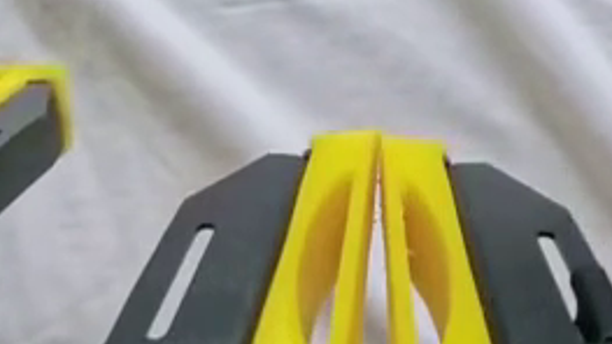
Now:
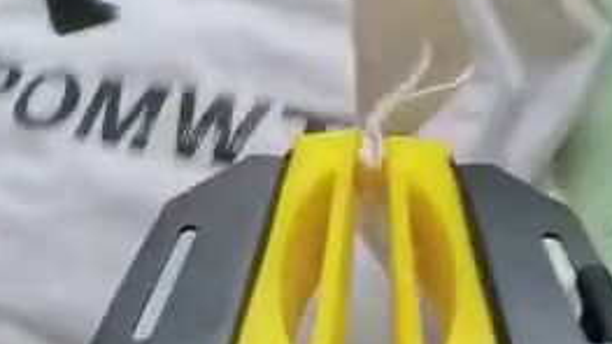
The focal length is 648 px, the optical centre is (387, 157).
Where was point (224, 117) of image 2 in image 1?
out of view
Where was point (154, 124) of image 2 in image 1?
out of view
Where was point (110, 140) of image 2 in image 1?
out of view
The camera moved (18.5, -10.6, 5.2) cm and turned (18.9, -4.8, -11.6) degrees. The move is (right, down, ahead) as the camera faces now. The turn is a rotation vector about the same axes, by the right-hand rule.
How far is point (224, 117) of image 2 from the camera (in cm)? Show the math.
Same point in image 1: out of view, so can't triangulate
Depth by eye ~ 33.2 cm
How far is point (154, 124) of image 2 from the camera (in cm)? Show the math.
Same point in image 1: out of view, so can't triangulate
Depth by eye ~ 33.4 cm
